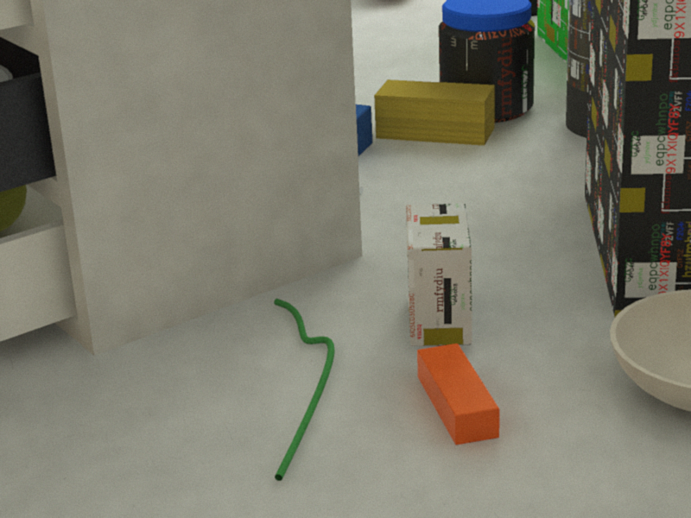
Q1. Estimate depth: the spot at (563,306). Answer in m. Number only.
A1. 0.860

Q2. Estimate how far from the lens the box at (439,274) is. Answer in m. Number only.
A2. 0.801

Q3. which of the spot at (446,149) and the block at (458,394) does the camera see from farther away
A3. spot at (446,149)

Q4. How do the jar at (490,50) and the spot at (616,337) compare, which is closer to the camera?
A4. spot at (616,337)

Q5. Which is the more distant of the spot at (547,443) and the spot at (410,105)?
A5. spot at (410,105)

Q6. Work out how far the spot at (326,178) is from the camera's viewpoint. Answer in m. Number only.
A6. 0.897

